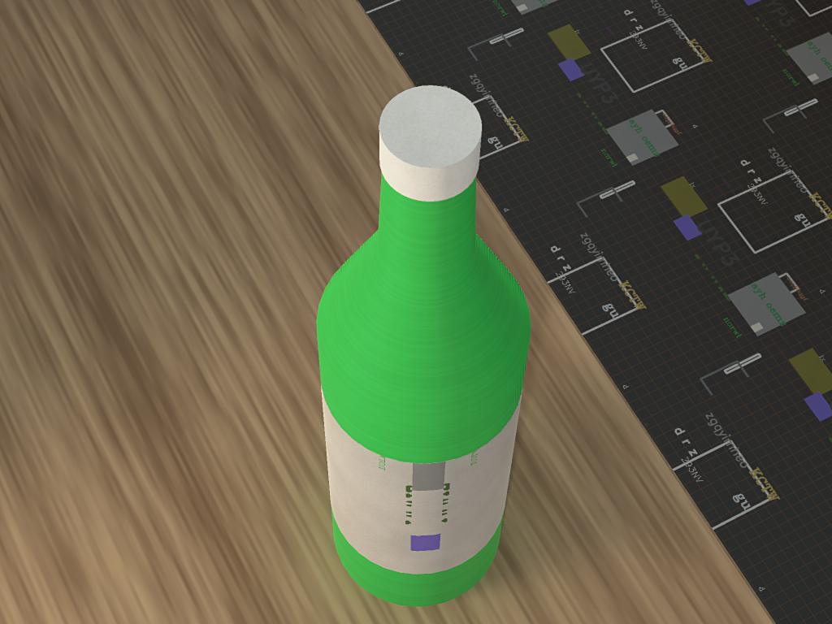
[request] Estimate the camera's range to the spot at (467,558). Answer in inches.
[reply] 26.4 inches
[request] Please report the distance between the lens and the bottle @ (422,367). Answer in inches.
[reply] 20.9 inches
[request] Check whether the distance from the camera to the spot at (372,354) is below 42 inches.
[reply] yes
